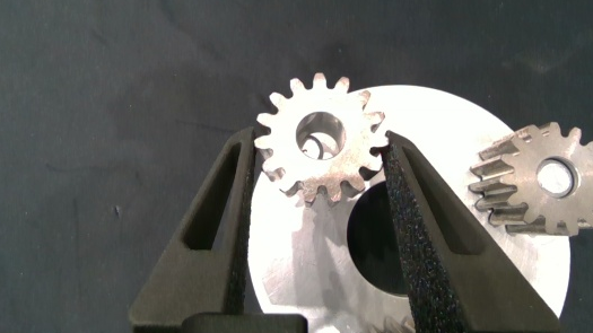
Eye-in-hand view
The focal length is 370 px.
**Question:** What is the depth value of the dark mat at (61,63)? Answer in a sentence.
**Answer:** The dark mat at (61,63) sits about 7.3 inches away.

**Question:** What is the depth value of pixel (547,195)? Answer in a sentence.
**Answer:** Pixel (547,195) sits about 5.2 inches away.

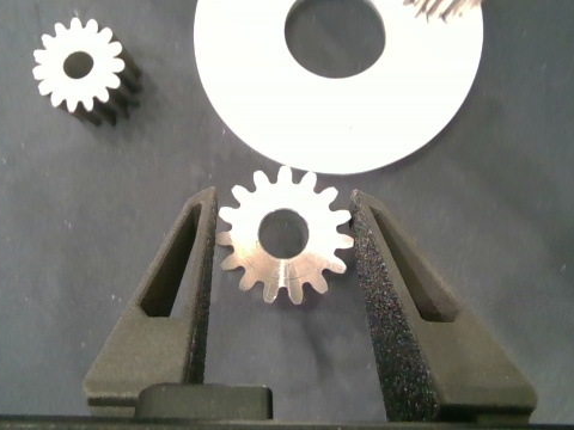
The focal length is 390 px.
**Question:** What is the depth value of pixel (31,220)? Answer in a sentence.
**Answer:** Pixel (31,220) sits about 7.2 inches away.

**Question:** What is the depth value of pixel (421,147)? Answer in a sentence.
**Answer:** Pixel (421,147) sits about 7.7 inches away.

